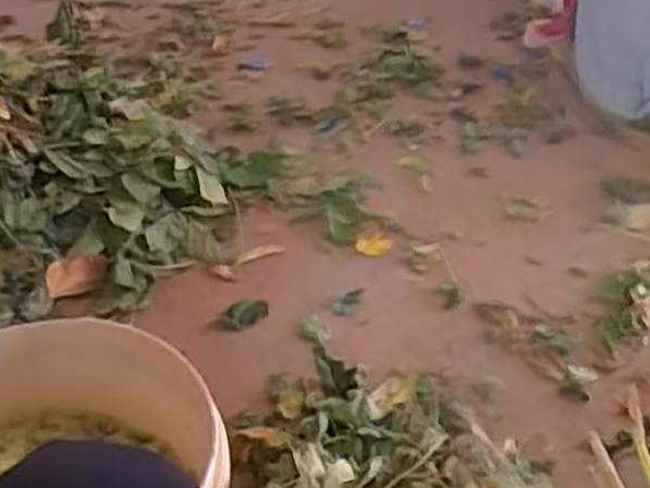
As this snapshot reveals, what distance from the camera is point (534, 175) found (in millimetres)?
1265

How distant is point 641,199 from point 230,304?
2.070 feet

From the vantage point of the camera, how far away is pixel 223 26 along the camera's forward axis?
159.4cm

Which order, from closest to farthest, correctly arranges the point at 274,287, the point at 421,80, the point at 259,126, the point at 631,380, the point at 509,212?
1. the point at 631,380
2. the point at 274,287
3. the point at 509,212
4. the point at 259,126
5. the point at 421,80

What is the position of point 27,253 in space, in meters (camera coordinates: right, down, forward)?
(-0.345, 0.011, 0.977)

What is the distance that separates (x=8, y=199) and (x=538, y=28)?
97.9cm

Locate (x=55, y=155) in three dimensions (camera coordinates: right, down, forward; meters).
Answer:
(-0.332, -0.108, 1.039)

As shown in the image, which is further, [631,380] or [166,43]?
[166,43]

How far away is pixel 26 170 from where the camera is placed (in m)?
1.020

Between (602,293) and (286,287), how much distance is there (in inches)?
15.41

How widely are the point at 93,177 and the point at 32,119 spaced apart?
0.329 feet

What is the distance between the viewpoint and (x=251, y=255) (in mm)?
1076

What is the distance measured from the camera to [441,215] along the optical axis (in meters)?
1.178

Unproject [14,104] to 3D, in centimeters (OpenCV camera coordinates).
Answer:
(-37.7, -16.9, 102.4)

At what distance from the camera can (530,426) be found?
2.908ft

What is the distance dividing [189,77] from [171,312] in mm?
568

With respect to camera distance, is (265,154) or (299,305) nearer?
(299,305)

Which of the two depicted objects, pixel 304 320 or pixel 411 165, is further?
pixel 411 165

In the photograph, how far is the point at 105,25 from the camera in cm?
153.7

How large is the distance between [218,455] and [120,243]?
0.531 m

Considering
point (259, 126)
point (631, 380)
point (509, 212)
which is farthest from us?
point (259, 126)

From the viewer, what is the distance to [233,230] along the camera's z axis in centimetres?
111.3

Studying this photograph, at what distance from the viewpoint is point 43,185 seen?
103.2cm
